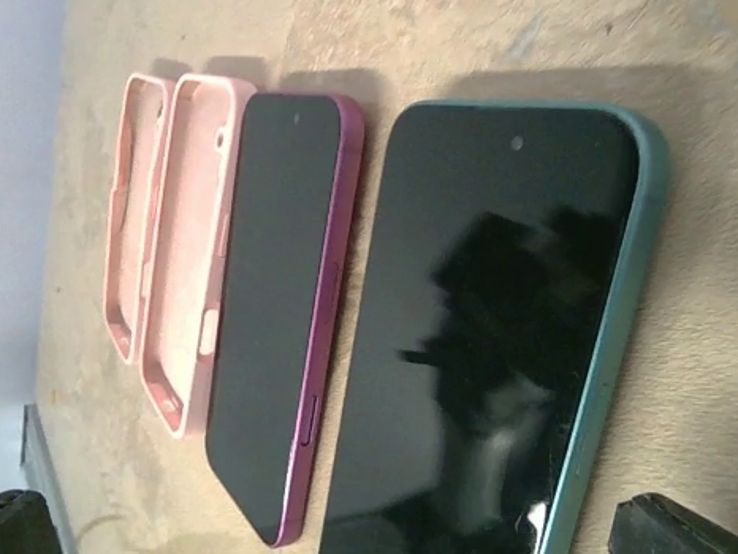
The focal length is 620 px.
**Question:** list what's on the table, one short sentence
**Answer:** Two pink phone cases, a purple-edged phone and a teal-edged phone are on a tan surface.

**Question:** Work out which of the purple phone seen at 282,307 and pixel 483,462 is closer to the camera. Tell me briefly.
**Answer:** Pixel 483,462 is nearer the lens.

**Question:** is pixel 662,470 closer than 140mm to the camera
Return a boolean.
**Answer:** true

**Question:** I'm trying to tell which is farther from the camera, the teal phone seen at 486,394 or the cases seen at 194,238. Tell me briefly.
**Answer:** The cases is further away.

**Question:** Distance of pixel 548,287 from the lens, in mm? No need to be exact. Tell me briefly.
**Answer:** 114mm, roughly.

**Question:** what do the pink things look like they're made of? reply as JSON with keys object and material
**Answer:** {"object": "pink phone cases", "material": "plastic or silicone"}

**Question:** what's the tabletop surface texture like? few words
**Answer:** rough, mottled tan with scuffs

